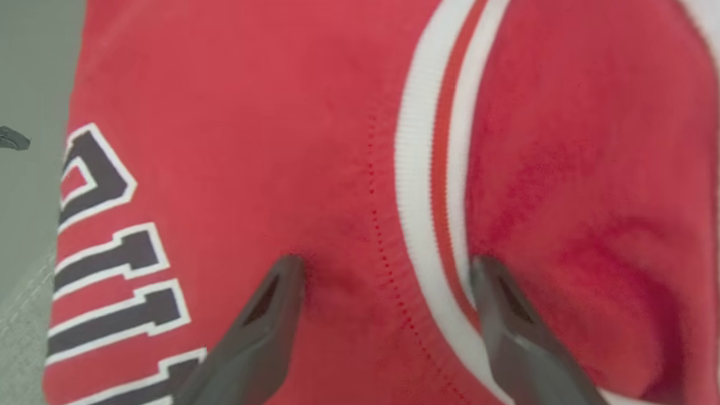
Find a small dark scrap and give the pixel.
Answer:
[4,136]

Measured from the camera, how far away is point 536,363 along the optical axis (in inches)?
2.93

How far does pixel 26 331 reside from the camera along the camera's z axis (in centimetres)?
13.8

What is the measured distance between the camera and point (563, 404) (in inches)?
2.71

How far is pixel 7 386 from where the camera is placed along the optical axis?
134 millimetres
